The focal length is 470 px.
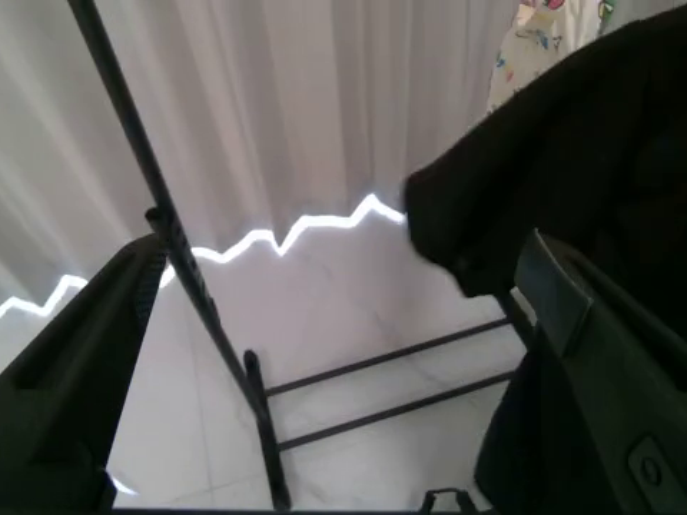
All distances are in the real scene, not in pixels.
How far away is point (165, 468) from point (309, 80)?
1.04 metres

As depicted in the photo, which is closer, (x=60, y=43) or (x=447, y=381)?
(x=60, y=43)

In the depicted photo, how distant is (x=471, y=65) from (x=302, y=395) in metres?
1.04

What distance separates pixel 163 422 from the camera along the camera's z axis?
45.26 inches

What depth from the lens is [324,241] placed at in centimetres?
149.6

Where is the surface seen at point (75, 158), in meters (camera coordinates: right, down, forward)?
(-0.703, -0.261, 1.162)

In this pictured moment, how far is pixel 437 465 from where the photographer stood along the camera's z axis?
3.572 feet

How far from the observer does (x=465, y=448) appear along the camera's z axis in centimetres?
111.3

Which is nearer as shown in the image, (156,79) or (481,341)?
(156,79)

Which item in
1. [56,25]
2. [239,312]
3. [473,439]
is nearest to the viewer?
[56,25]

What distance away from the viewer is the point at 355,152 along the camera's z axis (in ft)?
4.83

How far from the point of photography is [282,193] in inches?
58.72

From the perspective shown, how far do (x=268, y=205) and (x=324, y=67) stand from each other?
46.6cm

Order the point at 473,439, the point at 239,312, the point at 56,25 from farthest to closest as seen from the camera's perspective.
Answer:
the point at 239,312 → the point at 473,439 → the point at 56,25

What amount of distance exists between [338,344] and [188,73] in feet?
2.61

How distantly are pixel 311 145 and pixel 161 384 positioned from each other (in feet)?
2.63

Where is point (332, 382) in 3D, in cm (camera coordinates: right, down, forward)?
(-3.2, 32.5, 121.5)

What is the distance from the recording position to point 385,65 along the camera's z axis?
1280mm

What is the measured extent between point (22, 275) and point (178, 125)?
2.348 ft

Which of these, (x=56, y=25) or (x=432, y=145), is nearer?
(x=56, y=25)

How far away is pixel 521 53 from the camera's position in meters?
0.59

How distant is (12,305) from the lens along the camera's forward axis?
1.36 metres

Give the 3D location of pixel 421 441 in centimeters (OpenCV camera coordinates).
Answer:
(18.0, 43.5, 112.2)
